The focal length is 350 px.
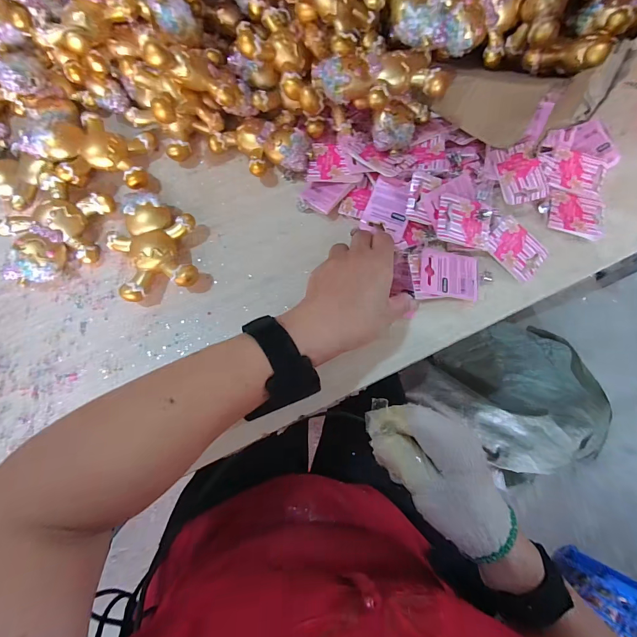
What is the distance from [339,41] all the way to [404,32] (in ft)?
0.195

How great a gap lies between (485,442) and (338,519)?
1.573ft

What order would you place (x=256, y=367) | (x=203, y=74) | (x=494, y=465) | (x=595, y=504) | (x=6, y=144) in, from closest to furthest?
(x=256, y=367) < (x=203, y=74) < (x=6, y=144) < (x=494, y=465) < (x=595, y=504)

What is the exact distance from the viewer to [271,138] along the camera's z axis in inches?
14.73

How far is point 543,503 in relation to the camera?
3.570 ft

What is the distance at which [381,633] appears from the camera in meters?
0.215

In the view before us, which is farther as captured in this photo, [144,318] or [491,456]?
[491,456]

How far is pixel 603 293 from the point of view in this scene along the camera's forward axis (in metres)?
1.227

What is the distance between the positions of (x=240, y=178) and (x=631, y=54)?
1.136 ft

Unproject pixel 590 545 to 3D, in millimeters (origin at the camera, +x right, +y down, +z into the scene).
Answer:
(842, 698, 1070)

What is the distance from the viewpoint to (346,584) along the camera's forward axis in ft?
0.820

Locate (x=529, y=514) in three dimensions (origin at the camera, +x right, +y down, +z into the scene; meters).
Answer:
(0.656, 0.602, 1.080)

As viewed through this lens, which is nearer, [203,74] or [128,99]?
[203,74]

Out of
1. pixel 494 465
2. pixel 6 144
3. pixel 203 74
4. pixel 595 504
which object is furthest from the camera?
pixel 595 504

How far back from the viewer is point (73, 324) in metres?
0.369

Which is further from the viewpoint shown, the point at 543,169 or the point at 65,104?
the point at 65,104

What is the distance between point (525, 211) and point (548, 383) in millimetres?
597

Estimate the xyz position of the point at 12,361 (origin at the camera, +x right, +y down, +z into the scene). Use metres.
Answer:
(-0.295, 0.040, 0.361)

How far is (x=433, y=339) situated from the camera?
0.350 metres

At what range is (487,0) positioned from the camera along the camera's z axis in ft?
1.078

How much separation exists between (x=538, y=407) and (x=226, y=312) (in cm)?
70.8

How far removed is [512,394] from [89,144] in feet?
2.749

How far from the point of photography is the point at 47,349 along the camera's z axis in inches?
14.29
